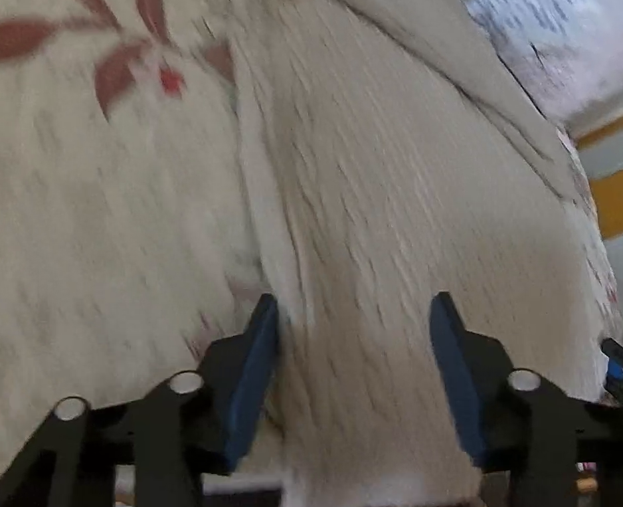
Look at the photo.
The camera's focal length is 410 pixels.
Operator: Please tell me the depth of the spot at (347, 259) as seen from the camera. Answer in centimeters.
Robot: 15.2
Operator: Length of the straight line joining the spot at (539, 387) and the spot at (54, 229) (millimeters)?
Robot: 120
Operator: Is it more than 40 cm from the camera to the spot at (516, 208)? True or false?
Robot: False
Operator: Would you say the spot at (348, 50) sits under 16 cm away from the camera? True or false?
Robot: False
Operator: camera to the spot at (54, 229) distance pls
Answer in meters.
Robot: 0.092
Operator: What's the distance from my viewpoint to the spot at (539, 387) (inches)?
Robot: 2.9
